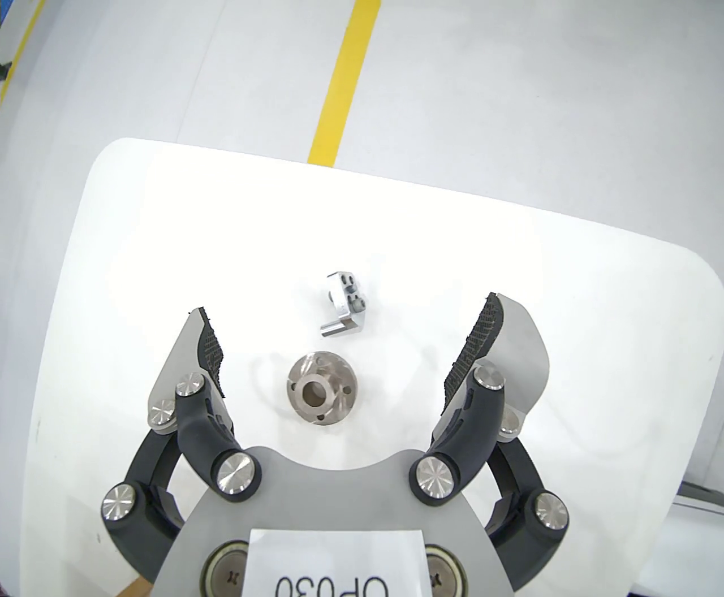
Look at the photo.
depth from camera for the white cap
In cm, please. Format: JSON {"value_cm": null}
round metal flange visible? Format: JSON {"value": true}
Check whether the camera can see a silver L-shaped bracket. Format: JSON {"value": true}
